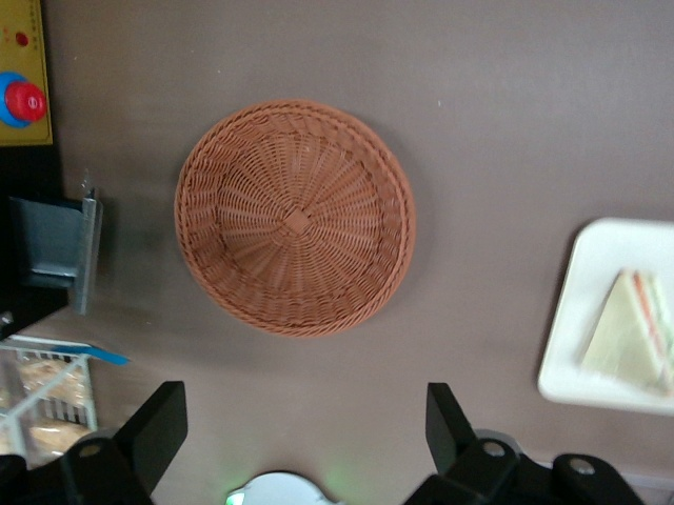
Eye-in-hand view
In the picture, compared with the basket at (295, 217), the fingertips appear lower.
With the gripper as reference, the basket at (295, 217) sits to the left.
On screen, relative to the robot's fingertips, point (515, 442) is lower.
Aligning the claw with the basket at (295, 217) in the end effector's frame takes 0.04 m to the left and 0.04 m up.
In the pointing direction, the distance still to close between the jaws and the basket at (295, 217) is 0.38 m.
